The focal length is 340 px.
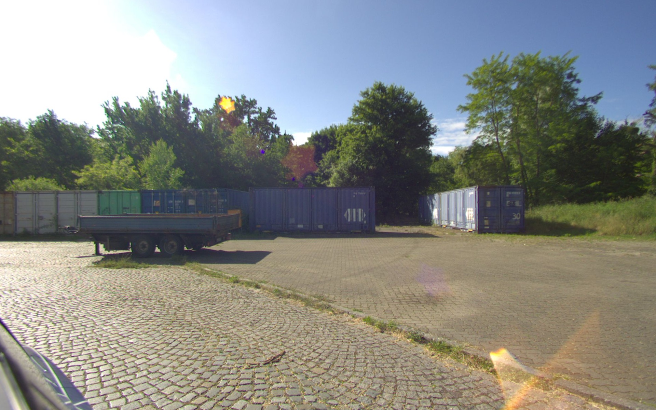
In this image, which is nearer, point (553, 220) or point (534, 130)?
point (553, 220)

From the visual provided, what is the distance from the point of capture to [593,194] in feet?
93.5

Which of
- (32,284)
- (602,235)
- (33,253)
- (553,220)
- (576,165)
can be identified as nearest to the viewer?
(32,284)

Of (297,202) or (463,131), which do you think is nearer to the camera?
(297,202)

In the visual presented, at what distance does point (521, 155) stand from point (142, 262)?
1288 inches

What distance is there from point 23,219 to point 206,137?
24097 millimetres

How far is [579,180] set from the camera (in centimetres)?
3011

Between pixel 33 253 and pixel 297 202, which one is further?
pixel 297 202

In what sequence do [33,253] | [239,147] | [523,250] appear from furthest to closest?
[239,147], [33,253], [523,250]

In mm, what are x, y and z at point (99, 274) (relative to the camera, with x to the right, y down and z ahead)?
(-5520, 1704, 8422)

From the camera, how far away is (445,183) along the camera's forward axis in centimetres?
4639

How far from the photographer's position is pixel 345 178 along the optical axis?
33388 mm

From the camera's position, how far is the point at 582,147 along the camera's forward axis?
96.4ft

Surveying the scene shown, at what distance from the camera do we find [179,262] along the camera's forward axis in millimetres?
10335

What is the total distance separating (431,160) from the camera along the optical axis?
30836 mm

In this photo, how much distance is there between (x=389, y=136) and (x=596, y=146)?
17.8 meters

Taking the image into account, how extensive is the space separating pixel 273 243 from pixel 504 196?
12639 millimetres

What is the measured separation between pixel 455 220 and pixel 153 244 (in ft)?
58.9

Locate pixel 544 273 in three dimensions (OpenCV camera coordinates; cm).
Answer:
(506, 155, 777)

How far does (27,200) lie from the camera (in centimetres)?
1936

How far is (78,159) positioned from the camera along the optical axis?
3997cm

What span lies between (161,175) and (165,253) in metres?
18.1

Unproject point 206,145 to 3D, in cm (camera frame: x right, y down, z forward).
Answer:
(-1388, -683, 4067)
